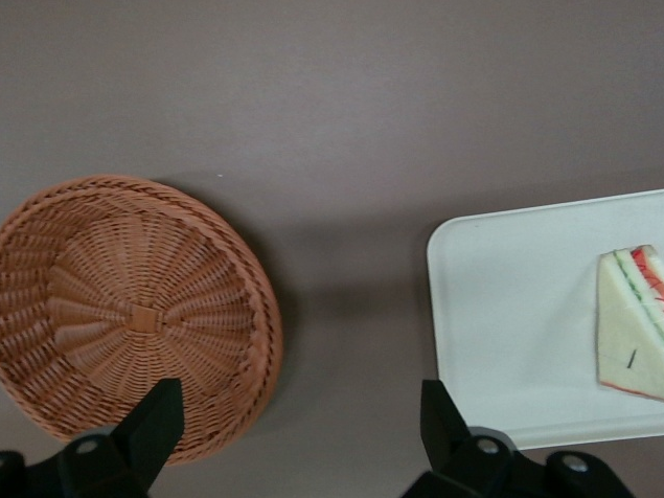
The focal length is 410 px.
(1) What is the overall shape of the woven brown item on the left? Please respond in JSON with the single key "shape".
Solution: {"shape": "round"}
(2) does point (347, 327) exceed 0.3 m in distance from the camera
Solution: yes
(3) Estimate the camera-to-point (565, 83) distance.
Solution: Estimated at 0.368 m.
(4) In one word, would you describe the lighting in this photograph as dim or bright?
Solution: Dim
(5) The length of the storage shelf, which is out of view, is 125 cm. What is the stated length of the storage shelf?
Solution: The stated length of the storage shelf is 125 cm.
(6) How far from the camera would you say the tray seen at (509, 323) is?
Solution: The depth is 0.415 m.
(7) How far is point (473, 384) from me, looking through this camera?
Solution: It's 0.431 m away.
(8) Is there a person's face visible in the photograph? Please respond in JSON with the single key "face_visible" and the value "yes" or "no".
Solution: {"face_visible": "no"}
